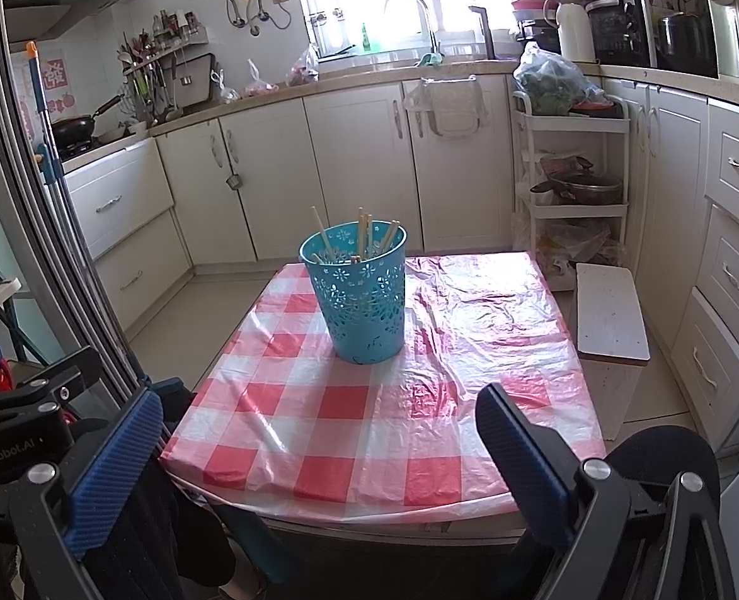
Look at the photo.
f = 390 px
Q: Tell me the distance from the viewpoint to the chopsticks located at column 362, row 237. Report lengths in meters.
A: 0.520 meters
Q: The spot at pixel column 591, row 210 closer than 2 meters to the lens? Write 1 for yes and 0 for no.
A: 1
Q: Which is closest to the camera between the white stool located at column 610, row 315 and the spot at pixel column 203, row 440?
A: the spot at pixel column 203, row 440
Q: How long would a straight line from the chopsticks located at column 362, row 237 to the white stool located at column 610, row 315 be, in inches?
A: 23.9 inches
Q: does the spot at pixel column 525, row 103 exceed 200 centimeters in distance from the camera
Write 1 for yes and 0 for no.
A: 0
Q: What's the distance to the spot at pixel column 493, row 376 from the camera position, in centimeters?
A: 45.9 centimeters
